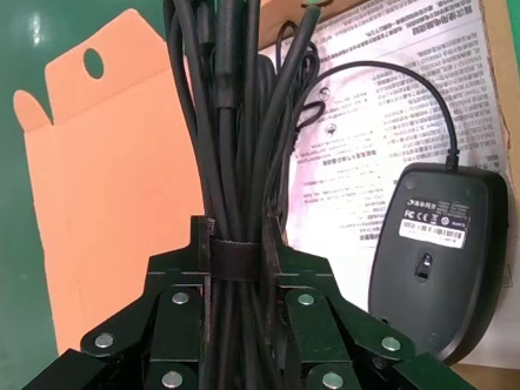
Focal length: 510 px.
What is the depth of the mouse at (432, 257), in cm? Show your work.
Real size ~ 6.2 cm
Opposite edges: (378, 245), (502, 274)
Size in the image = sqrt((502 - 378)**2 + (274 - 245)**2) = 127 px
Distance from the camera = focal length * real size / size in the image = 510 * 6.2 / 127 = 24.9 cm
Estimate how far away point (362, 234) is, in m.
0.312
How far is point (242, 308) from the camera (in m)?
0.153
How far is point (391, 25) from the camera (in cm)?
28.0
